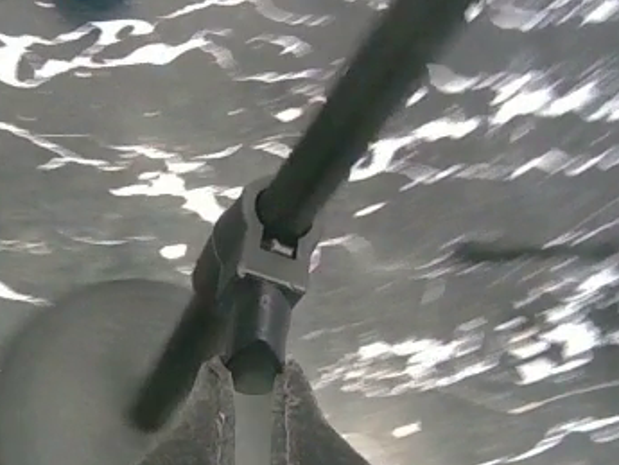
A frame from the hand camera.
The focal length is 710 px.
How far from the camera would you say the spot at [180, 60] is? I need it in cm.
34 centimeters or so.

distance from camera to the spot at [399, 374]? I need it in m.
Depth: 0.31 meters.

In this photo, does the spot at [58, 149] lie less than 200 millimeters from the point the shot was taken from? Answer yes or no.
No

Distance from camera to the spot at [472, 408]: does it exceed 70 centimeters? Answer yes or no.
No

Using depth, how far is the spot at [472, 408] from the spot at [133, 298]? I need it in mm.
They're about 158 millimeters apart.

